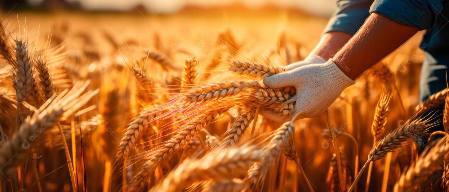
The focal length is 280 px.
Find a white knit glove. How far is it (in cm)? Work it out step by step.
Position in the image: (309, 88)
Edge pixels: (261, 110), (347, 76)
Apparent size = sqrt((347 - 261)^2 + (110 - 76)^2) = 92 px
Real size ≈ 16.0 cm
Distance = focal length * real size / apparent size = 280 * 16.0 / 92 = 48.7 cm
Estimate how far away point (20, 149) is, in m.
0.32
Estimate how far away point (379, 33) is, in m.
0.45
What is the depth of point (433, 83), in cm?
66.2
